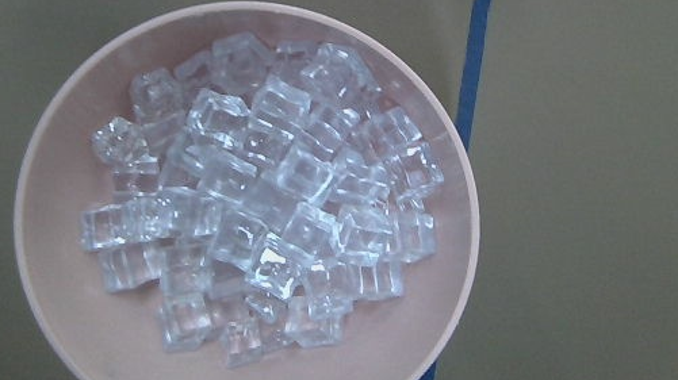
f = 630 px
Before I do anything, I need to know how wide the ice near x=117, y=142 is. Answer in centimetres.
2.4 centimetres
The ice near x=117, y=142 is how far from the bowl near x=102, y=333 (centimetres)?
9.3 centimetres
